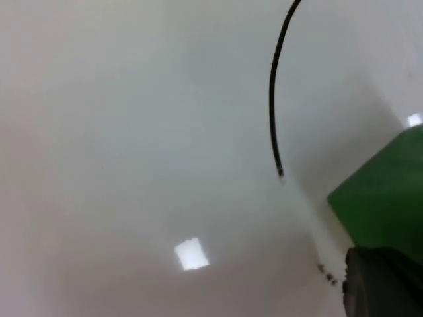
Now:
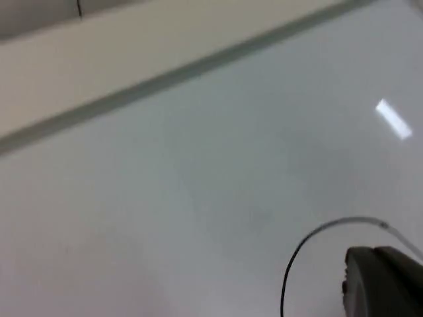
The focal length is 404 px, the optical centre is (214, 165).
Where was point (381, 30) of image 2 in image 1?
out of view
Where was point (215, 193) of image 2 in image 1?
out of view
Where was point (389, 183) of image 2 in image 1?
out of view
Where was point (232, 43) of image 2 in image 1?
out of view
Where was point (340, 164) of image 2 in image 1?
out of view
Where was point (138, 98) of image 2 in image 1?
out of view
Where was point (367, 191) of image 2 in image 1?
out of view
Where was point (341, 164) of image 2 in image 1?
out of view
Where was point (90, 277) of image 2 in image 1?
out of view
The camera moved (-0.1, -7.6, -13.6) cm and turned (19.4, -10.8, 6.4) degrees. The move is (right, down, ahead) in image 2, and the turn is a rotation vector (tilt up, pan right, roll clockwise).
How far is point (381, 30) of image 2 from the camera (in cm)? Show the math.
In image 1: out of view, so can't triangulate
Depth ≈ 42.1 cm
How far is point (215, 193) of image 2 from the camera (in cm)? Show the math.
In image 1: out of view, so can't triangulate
Depth ≈ 31.9 cm
